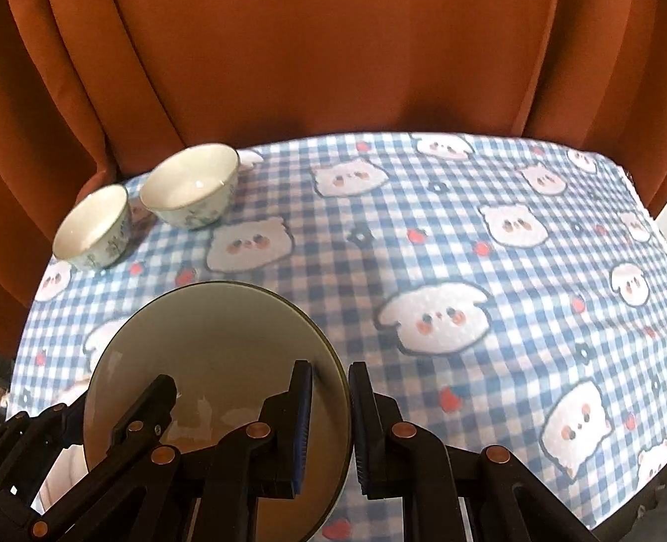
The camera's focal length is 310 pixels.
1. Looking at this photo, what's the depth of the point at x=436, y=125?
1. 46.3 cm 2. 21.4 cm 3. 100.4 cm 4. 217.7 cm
1
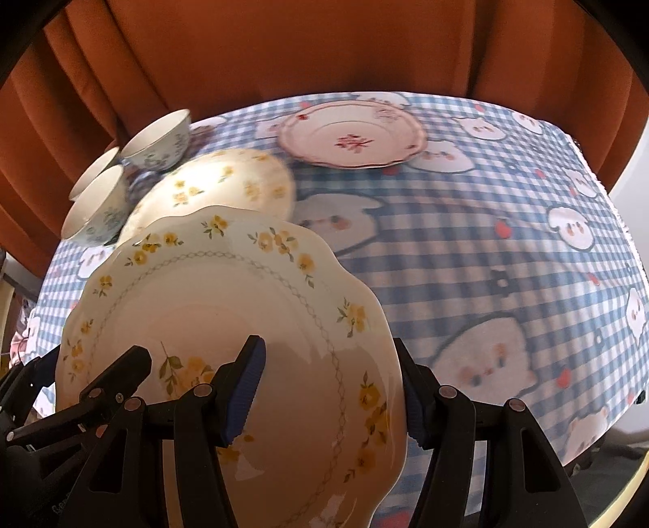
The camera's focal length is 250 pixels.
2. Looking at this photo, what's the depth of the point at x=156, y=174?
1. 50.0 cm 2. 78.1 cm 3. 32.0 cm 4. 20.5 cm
3
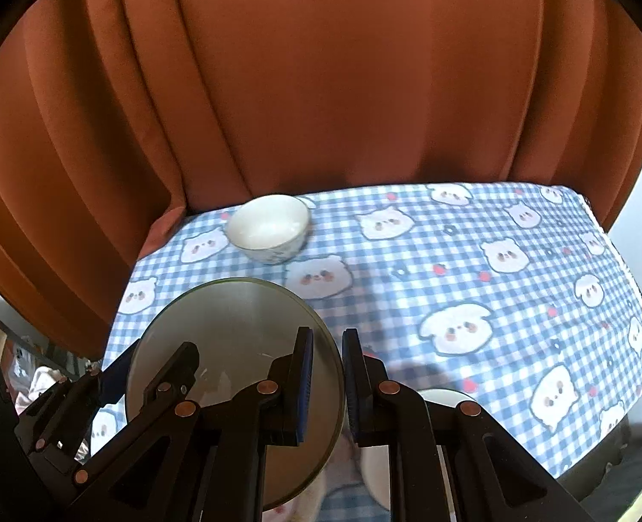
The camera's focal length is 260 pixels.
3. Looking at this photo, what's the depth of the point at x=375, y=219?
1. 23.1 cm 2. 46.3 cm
2
